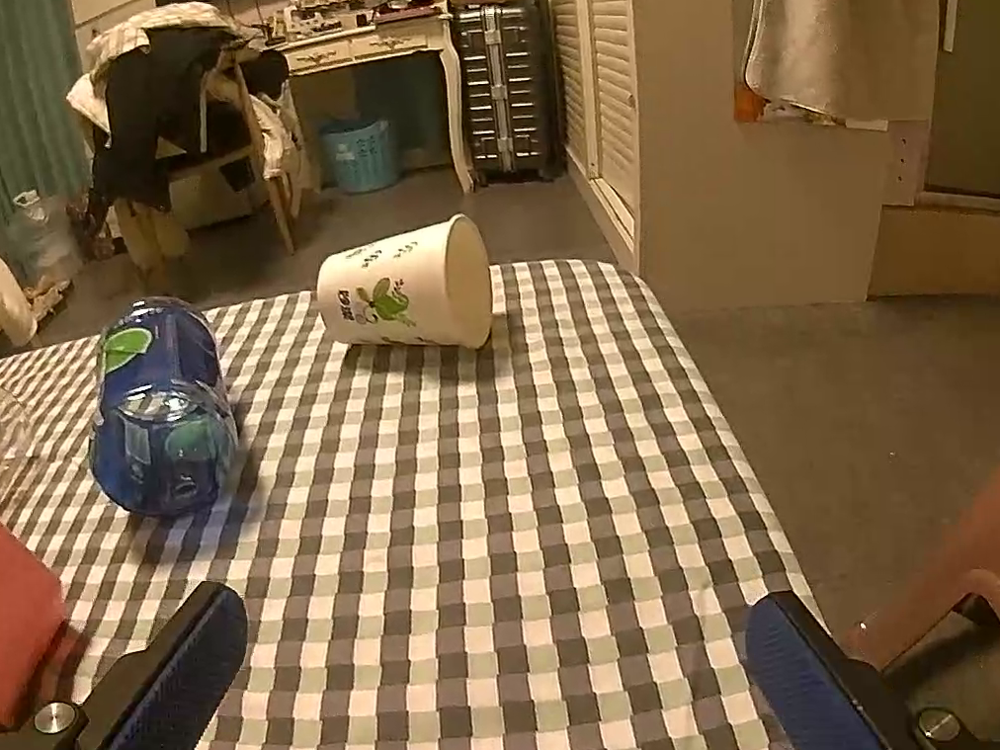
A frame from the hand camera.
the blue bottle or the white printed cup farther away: the white printed cup
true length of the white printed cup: 9.5 centimeters
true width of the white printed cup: 5.7 centimeters
